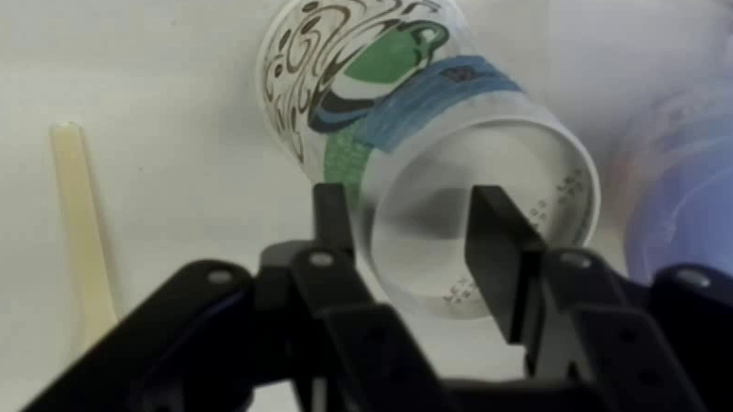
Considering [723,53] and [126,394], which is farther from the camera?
[723,53]

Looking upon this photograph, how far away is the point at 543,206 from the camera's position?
0.177 m

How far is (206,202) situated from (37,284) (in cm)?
8.0

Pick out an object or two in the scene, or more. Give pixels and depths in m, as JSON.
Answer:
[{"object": "cup", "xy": [385, 60], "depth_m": 0.185}]

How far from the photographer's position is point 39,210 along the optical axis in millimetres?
259

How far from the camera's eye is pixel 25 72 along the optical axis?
0.762 feet

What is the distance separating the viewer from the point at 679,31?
0.295 metres

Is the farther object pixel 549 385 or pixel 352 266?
pixel 352 266

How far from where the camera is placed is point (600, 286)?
0.414 feet

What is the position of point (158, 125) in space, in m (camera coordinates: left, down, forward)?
(0.081, -0.031, 0.256)

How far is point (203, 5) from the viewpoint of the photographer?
23.8cm

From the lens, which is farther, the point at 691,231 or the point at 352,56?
the point at 691,231

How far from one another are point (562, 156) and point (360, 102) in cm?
5.2

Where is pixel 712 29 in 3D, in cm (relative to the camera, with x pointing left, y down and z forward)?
(-14.2, -7.4, 29.8)

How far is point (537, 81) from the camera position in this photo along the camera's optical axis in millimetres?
290

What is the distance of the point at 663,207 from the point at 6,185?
0.238m

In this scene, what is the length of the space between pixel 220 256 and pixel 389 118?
0.486 feet

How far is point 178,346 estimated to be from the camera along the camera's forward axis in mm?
100
